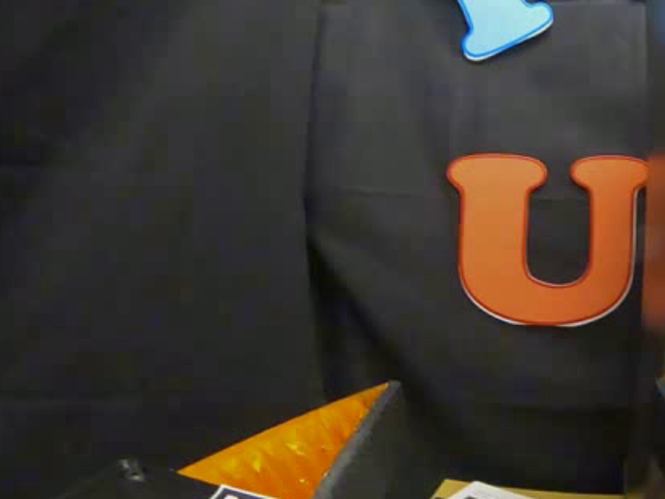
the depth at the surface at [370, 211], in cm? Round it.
~86cm
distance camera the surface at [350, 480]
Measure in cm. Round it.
~11cm
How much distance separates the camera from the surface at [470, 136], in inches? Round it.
~32in
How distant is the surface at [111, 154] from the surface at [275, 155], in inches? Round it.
~12in
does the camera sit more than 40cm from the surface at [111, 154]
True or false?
True
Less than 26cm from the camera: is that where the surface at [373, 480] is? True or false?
True
